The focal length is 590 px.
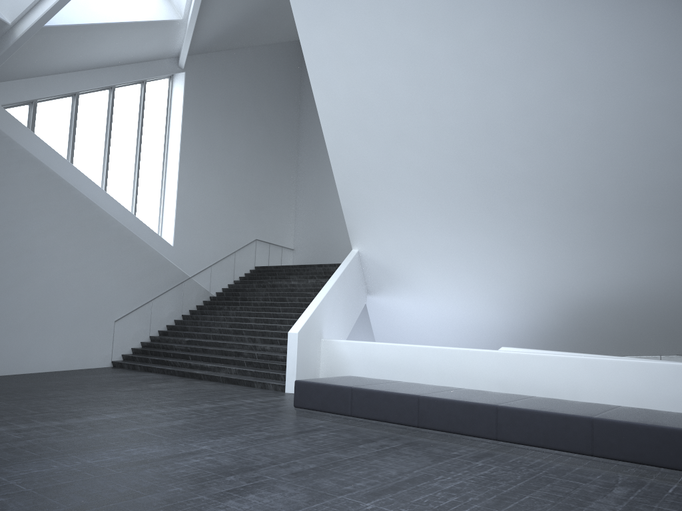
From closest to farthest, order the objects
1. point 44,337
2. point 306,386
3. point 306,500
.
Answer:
point 306,500 < point 306,386 < point 44,337

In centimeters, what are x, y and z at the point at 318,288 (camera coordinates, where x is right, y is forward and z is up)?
(-71, 1875, -105)

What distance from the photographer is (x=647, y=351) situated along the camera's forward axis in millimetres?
13663

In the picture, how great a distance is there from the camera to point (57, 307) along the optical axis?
14.8m

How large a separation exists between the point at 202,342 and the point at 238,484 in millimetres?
11340

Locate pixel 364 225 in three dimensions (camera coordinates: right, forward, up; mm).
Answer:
(678, 16933, 869)

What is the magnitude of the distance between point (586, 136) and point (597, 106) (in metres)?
0.67

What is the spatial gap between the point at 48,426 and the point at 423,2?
29.7ft

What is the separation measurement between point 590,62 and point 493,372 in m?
5.84

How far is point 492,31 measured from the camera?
1011 cm

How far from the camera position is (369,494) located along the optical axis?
539 centimetres

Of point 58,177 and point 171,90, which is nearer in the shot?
point 58,177

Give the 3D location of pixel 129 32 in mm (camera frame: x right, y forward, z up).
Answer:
(-5464, 15262, 5757)

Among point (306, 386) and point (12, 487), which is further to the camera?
point (306, 386)

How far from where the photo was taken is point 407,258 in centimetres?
1686

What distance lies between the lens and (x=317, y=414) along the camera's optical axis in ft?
30.3

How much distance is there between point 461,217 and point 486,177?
5.36ft

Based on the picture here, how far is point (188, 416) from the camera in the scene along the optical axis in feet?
29.8

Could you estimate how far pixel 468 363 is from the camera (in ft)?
38.8

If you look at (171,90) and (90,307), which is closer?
(90,307)

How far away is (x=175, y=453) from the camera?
6.65m

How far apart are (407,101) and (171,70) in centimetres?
989

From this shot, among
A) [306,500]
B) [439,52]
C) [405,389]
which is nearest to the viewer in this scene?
[306,500]
